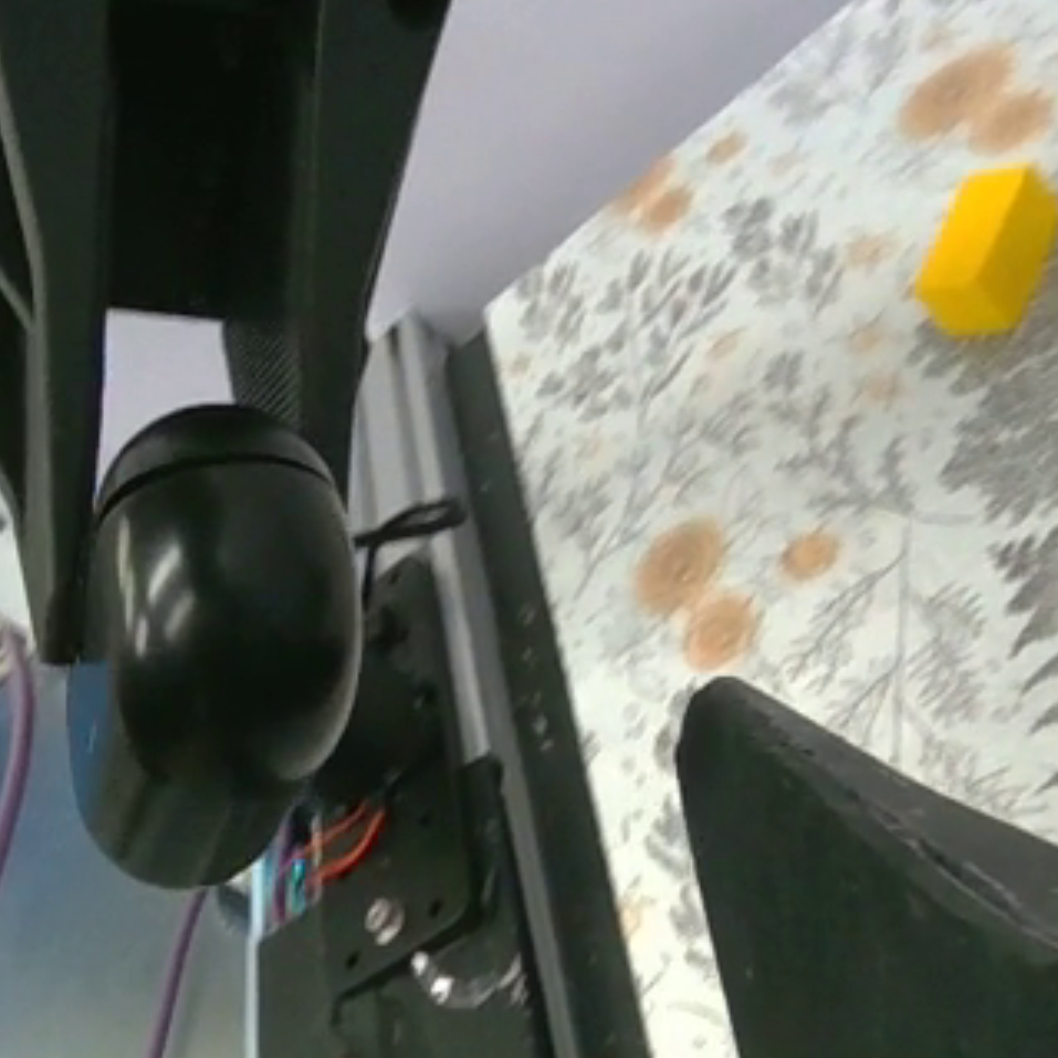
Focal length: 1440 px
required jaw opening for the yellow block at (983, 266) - 3.3cm
